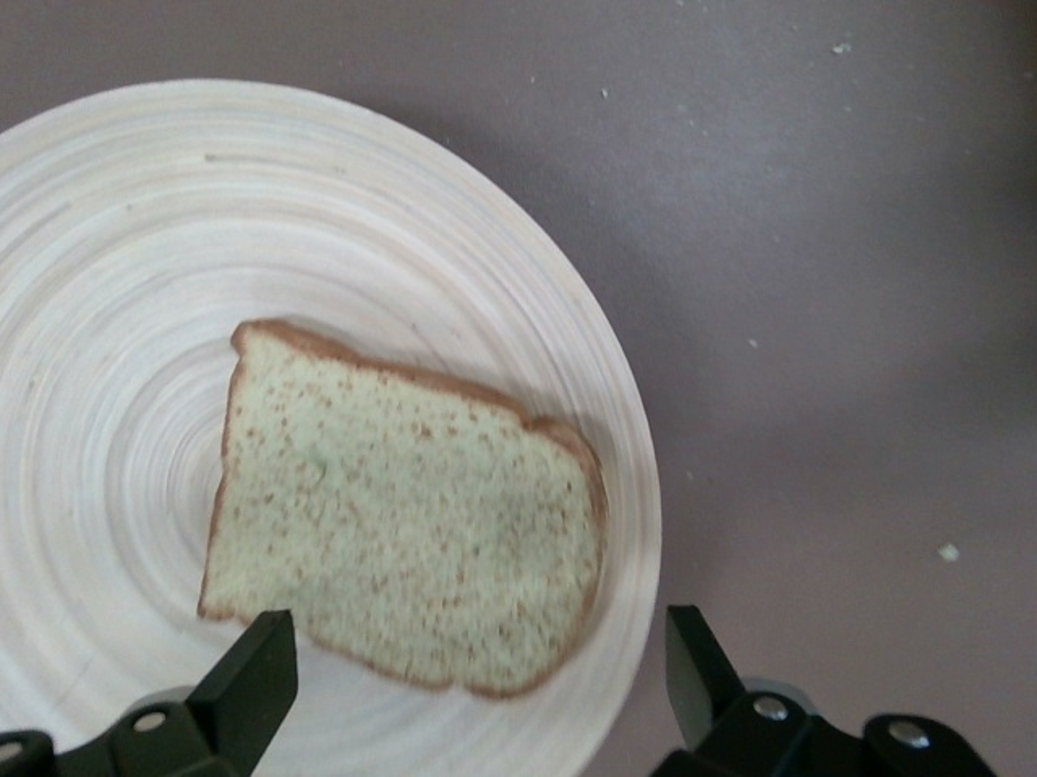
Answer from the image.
- Now find how far the plate @ [132, 225] is from the bread @ [404, 512]. Give it in m. Answer in a sentence.
- That's roughly 0.131m.
- How wide is the bread from the gripper's point of view, in m? Tell me briefly.
- 0.129m, roughly.
- Work out how far the bread is from the camera's viewpoint. Give it in m. Answer in a sentence.
- I'd estimate 0.204m.
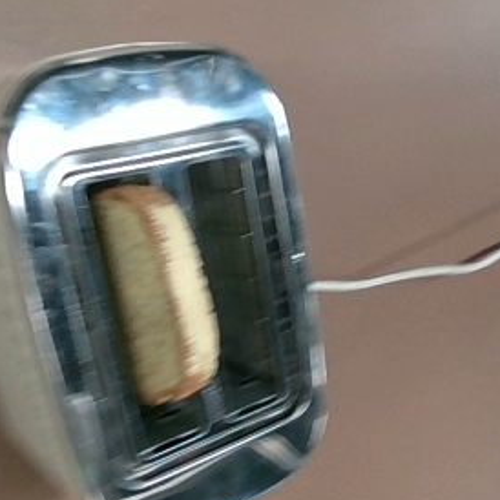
- Work out how far the bread is from the camera's viewpoint. Give it in m. Answer in a sentence.
- I'd estimate 0.321m.
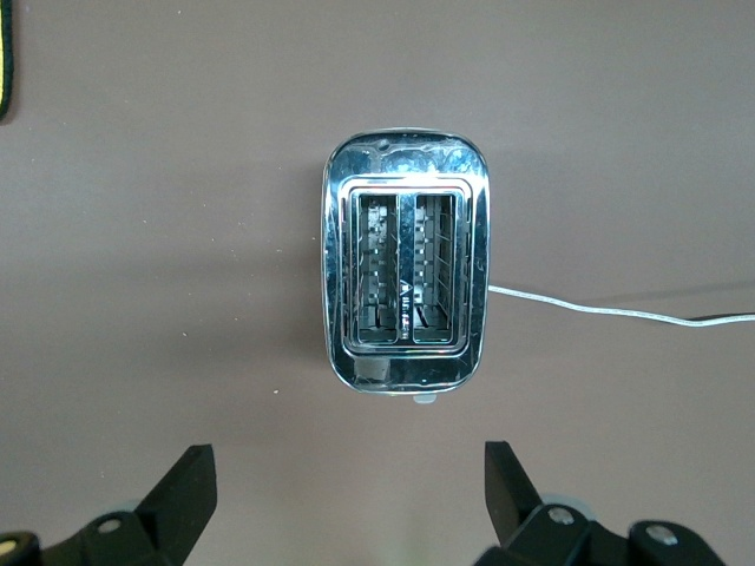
- Work out how far the toaster is from the camera's viewpoint. Give it in m. Answer in a sentence.
- I'd estimate 0.427m.
